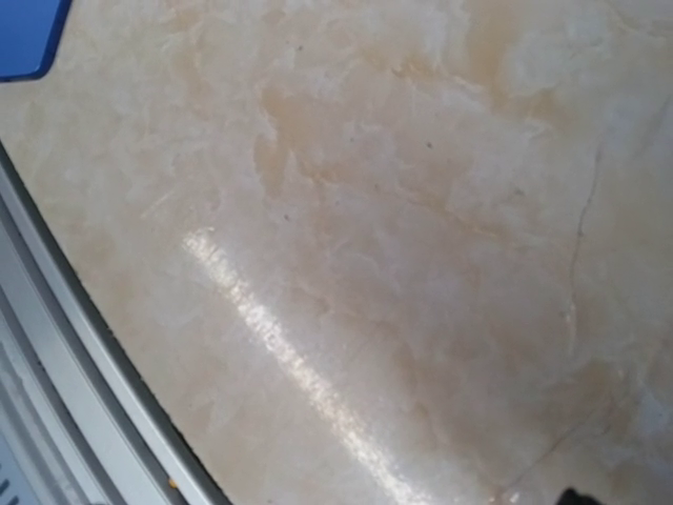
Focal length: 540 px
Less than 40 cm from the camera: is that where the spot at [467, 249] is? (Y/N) Y
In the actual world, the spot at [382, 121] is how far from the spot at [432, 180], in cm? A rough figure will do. roughly 3 cm
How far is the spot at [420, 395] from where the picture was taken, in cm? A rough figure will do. roughly 19 cm
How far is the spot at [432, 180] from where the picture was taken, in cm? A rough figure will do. roughly 20 cm
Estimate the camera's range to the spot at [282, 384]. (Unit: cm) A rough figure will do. roughly 21 cm
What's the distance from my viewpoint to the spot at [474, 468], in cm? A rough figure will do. roughly 18 cm
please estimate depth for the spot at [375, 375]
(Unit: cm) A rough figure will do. roughly 20 cm
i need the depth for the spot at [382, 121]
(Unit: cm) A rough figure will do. roughly 21 cm
